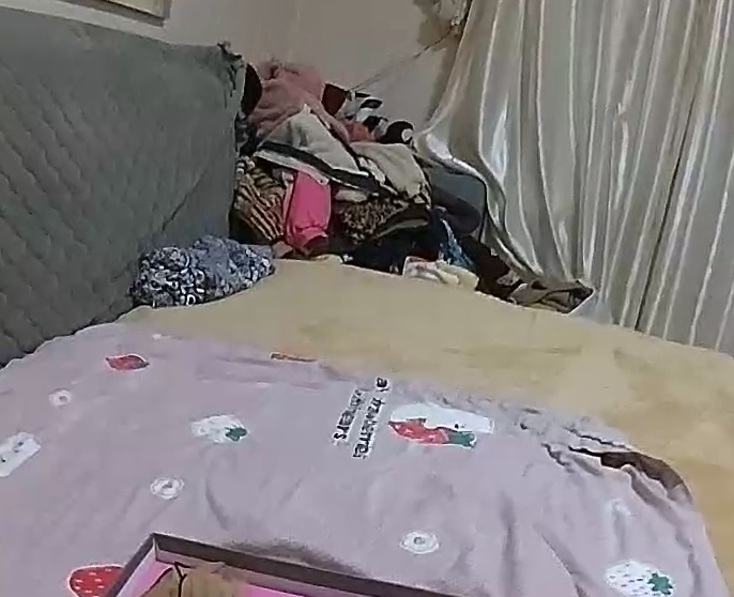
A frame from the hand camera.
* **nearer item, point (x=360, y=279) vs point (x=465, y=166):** point (x=360, y=279)
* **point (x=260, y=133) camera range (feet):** 6.6
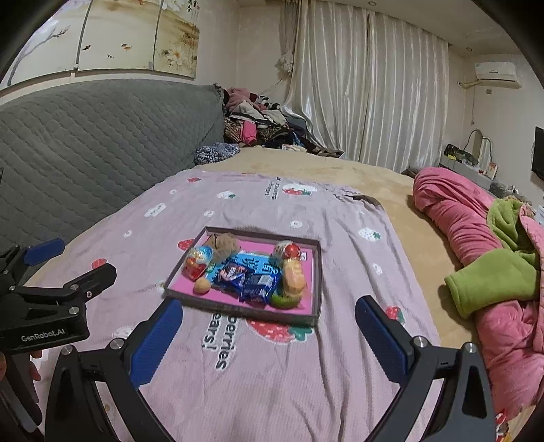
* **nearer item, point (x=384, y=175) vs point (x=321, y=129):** point (x=384, y=175)
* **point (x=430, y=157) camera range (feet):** 7.0
